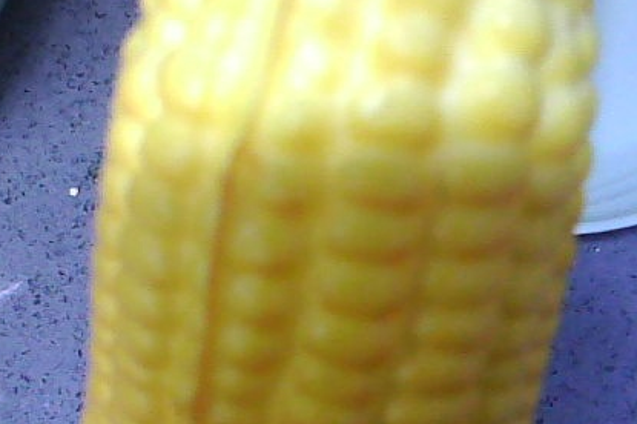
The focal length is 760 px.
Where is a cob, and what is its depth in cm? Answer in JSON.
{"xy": [347, 163], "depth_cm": 6.2}
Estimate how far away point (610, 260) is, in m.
0.247
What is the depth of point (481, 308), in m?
0.069
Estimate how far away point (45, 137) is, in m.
0.259
